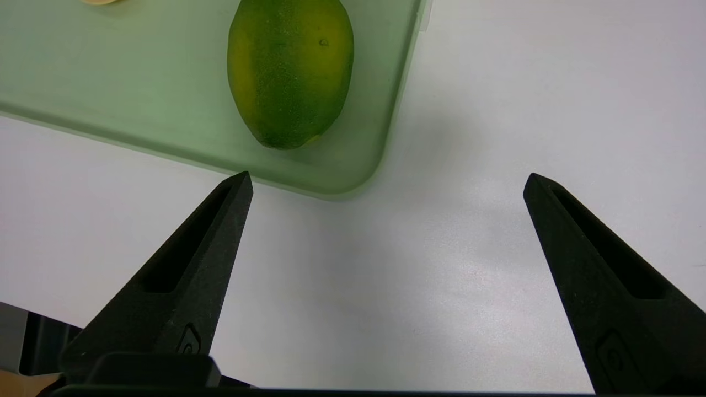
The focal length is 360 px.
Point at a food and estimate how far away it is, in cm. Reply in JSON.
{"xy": [290, 37], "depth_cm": 15.5}
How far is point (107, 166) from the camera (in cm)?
24.5
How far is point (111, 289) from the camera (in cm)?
25.6
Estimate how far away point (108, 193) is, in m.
0.247
